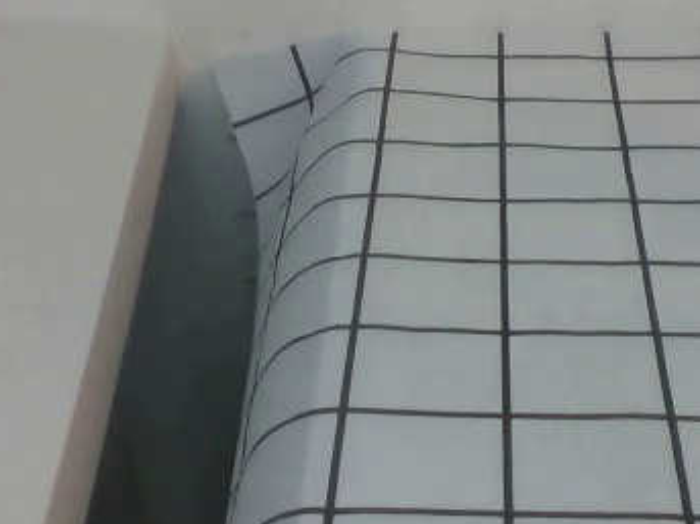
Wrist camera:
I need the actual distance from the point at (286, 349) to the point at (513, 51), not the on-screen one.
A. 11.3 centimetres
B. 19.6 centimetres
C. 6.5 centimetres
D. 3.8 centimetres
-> B.
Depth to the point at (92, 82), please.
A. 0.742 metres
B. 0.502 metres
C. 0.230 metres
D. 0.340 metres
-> B.
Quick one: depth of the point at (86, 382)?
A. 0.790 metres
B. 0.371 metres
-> B.
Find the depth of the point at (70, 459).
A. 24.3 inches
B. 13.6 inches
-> B.
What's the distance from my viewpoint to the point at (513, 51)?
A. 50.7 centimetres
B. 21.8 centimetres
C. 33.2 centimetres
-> A.
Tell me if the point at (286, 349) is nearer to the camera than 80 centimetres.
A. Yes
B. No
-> A.
